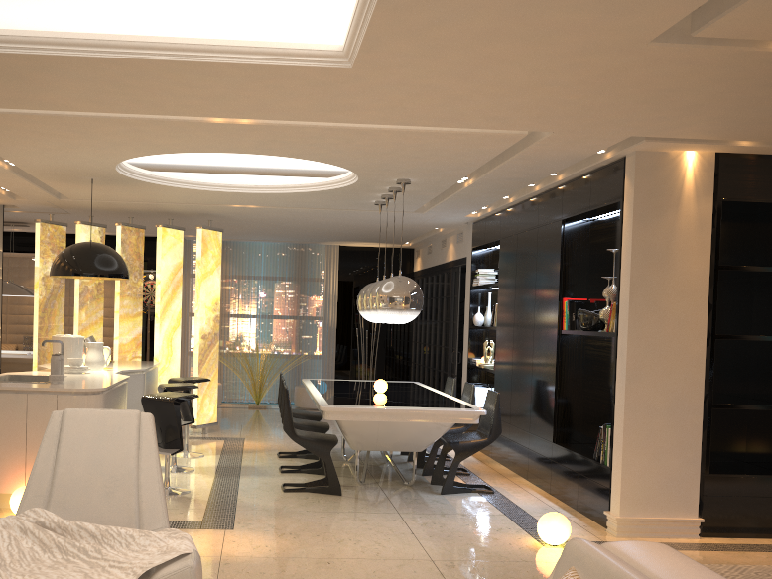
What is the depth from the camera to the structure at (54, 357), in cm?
681.8
